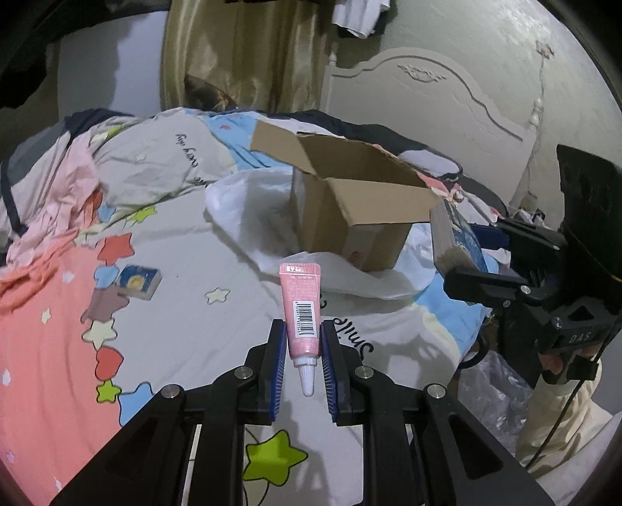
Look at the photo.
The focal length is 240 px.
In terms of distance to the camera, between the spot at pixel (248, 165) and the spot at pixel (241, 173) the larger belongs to the spot at pixel (248, 165).
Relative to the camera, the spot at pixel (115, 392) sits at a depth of 18.1 cm.
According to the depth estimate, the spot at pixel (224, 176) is 58.4 cm from the camera.
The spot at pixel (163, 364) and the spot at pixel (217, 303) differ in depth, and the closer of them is the spot at pixel (163, 364).
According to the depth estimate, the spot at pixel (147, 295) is 27.7 cm from the camera.
